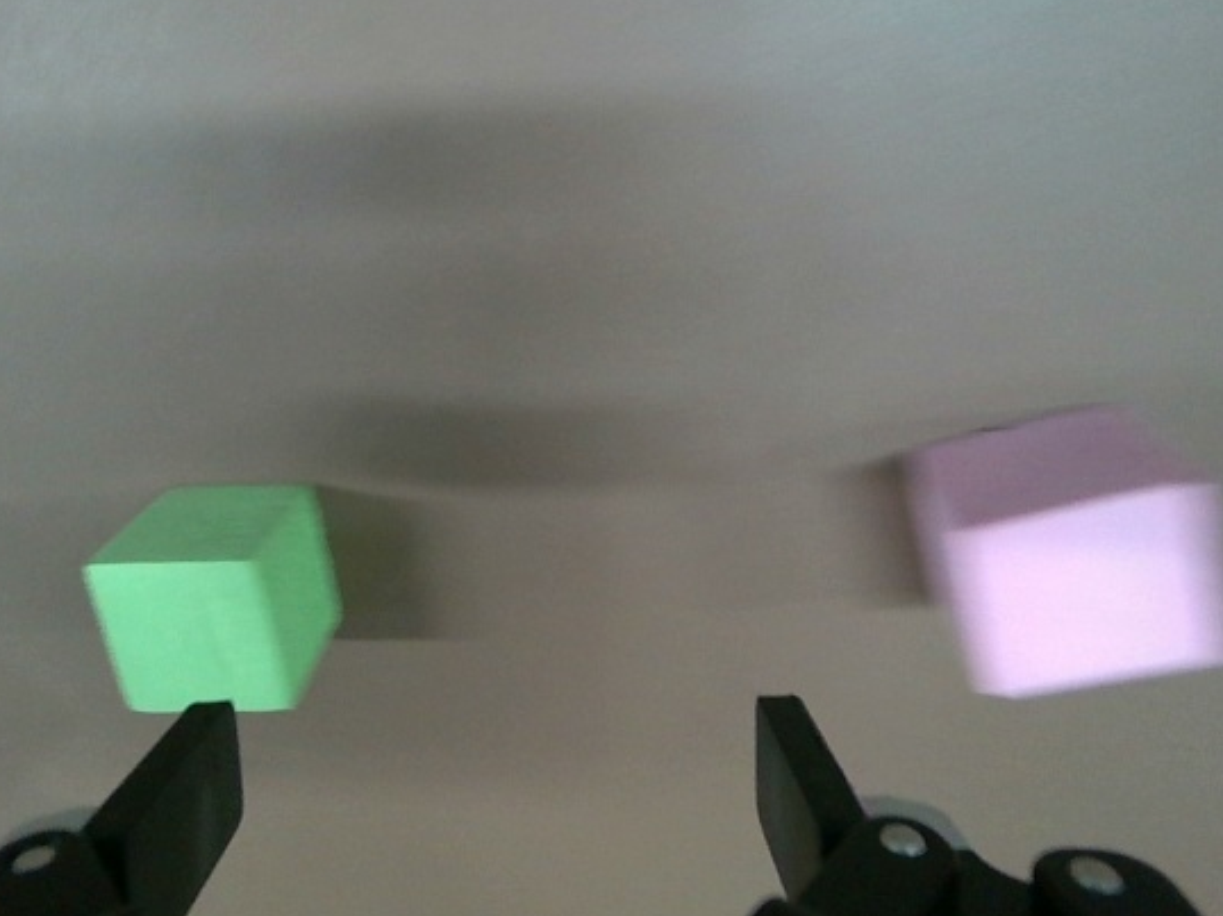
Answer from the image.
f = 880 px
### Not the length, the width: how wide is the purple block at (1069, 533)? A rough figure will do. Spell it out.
ten centimetres

